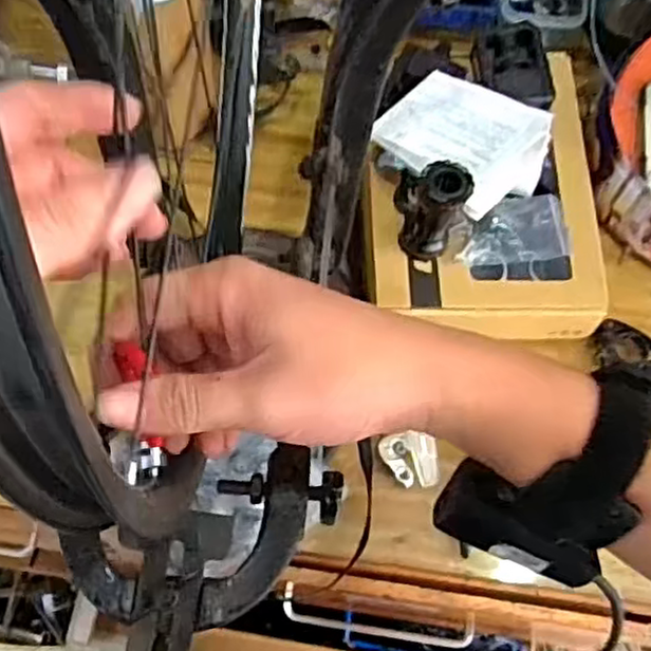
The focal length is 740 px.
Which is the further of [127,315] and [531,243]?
[531,243]

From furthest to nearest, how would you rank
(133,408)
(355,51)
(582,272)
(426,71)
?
1. (426,71)
2. (582,272)
3. (355,51)
4. (133,408)

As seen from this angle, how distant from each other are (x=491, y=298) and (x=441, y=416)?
503 mm

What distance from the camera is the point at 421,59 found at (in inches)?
33.75

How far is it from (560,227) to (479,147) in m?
0.12

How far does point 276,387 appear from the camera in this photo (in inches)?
10.54

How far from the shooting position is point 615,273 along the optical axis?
0.85m

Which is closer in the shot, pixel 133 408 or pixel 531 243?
pixel 133 408

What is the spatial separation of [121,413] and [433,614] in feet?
1.96

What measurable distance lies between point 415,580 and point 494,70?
534mm

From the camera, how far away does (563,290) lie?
767 mm

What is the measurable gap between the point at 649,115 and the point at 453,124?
211 mm

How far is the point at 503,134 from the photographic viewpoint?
74.8cm

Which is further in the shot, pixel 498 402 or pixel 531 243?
pixel 531 243

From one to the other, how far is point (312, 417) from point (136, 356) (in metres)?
0.07

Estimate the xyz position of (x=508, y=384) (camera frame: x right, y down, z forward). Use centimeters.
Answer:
(6.4, 2.4, 27.4)

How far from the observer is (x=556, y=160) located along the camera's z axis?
0.83 metres

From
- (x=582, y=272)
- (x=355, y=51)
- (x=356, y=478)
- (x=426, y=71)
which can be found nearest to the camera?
(x=355, y=51)

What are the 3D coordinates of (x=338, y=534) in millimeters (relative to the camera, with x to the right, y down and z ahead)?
(10, 200, 677)

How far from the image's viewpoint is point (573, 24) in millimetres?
981

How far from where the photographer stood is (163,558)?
0.32 m

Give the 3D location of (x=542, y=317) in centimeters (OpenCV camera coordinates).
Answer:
(20.7, 0.1, 76.1)

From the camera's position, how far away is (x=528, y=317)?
0.76 meters
